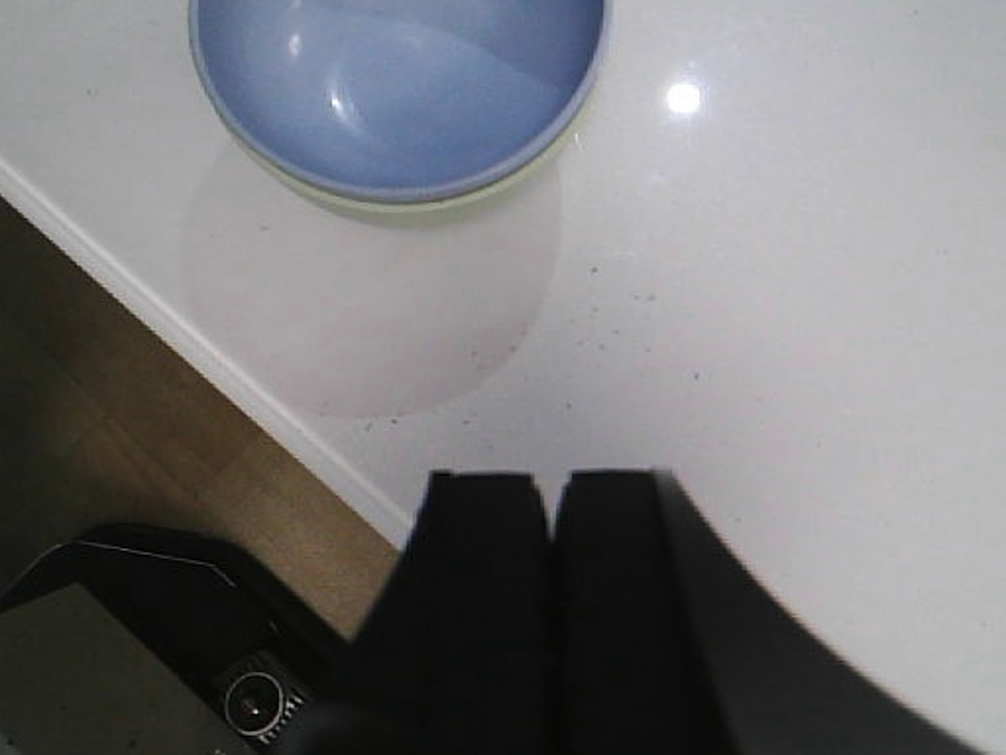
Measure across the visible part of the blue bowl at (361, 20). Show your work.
Actual span ≈ 13.2 cm
Edges: (191, 20), (606, 20)
Span in the image = 606 - 191 = 415 px
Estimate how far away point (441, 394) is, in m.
0.339
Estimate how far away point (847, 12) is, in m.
0.399
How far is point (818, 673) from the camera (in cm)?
7.6
